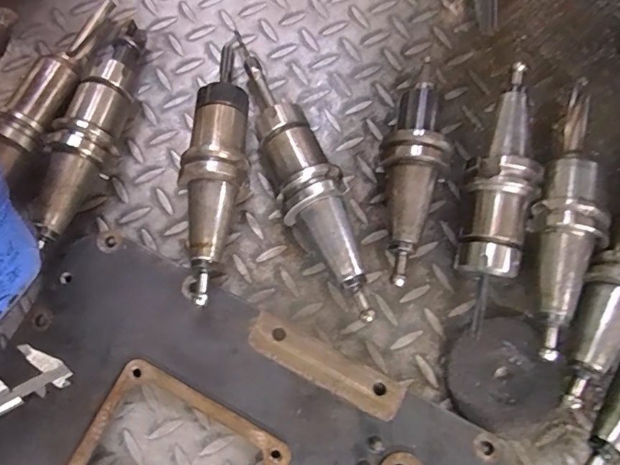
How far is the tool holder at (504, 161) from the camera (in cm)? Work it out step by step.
Edge pixels: (525, 64), (472, 274)
Actual size ≈ 18.9 cm
Apparent size = √((525 - 472)² + (274 - 64)²) = 217 px
Focal length ≈ 480 px
Depth = focal length · actual size / apparent size = 480 · 18.9 / 217 = 41.8 cm
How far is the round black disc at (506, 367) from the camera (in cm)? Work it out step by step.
Edge pixels: (444, 374), (567, 374)
Actual size ≈ 10.1 cm
Apparent size = 567 - 444 = 123 px
Depth = focal length · actual size / apparent size = 480 · 10.1 / 123 = 39.4 cm
